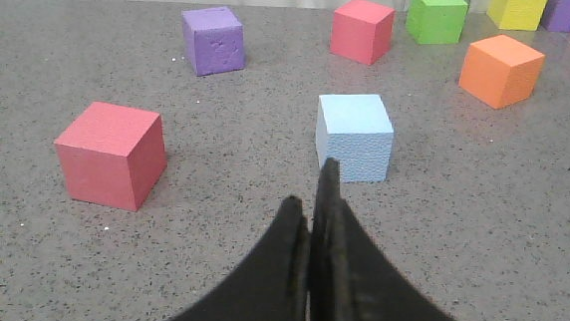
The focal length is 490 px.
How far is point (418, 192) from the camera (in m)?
0.444
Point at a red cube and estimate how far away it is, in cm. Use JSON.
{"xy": [112, 154], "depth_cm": 37.0}
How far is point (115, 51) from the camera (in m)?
0.614
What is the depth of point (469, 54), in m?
0.575
